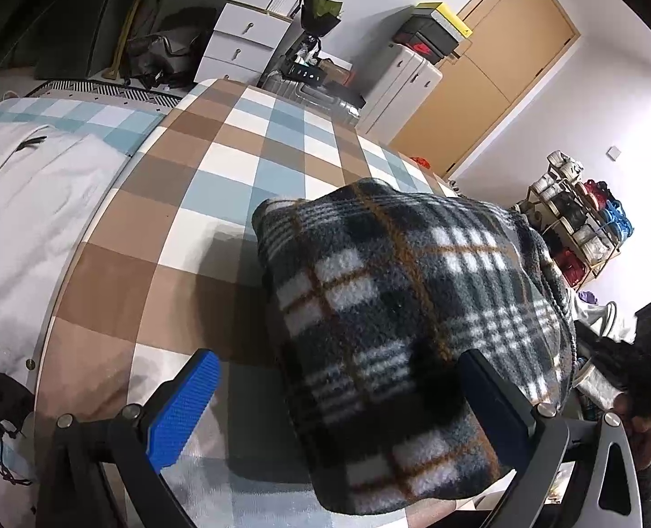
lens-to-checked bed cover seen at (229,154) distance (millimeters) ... 265
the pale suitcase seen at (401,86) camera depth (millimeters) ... 1129
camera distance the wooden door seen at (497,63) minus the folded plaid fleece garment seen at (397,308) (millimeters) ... 1164
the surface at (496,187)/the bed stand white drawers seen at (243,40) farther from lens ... surface at (496,187)
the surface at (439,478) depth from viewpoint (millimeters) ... 76
